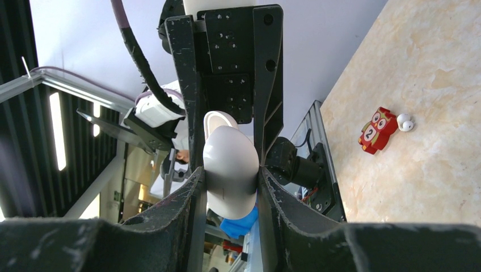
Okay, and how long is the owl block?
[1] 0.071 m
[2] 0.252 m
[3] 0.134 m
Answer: 1
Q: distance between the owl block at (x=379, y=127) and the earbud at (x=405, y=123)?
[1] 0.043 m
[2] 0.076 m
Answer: 1
